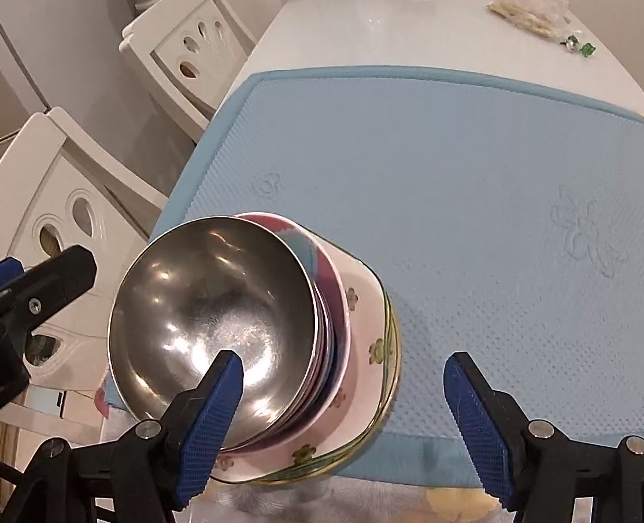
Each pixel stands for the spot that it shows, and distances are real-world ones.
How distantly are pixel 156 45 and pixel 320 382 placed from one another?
21.58 inches

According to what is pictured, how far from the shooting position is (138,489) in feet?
0.180

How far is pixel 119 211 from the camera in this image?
43.0cm

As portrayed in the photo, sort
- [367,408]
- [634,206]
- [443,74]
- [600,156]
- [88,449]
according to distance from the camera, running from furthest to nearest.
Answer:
[443,74] > [600,156] > [634,206] > [367,408] > [88,449]

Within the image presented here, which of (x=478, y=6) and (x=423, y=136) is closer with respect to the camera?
(x=423, y=136)

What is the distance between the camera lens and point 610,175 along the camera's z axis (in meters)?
0.312

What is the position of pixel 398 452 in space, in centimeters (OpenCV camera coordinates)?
(5.3, 13.5, 22.1)

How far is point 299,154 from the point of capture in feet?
1.248

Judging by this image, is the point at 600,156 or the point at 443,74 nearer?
the point at 600,156

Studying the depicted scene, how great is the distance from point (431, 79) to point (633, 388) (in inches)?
17.26

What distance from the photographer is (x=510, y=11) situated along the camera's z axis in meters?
0.544

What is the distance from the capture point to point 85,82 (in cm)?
72.8

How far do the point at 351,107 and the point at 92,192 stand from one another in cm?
34.5

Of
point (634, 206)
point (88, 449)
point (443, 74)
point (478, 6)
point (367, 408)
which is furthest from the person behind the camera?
point (478, 6)

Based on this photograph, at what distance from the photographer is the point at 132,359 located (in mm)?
163

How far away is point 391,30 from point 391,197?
0.432m

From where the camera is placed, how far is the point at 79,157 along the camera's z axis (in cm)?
36.3

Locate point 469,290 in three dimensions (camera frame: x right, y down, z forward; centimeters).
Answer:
(12.1, 2.4, 27.5)

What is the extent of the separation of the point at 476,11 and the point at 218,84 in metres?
0.575

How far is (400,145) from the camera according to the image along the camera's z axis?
367 mm

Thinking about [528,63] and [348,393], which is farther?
[528,63]

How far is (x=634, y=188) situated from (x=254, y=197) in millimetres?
448

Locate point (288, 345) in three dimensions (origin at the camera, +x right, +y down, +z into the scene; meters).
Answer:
(-0.016, 0.038, 0.159)
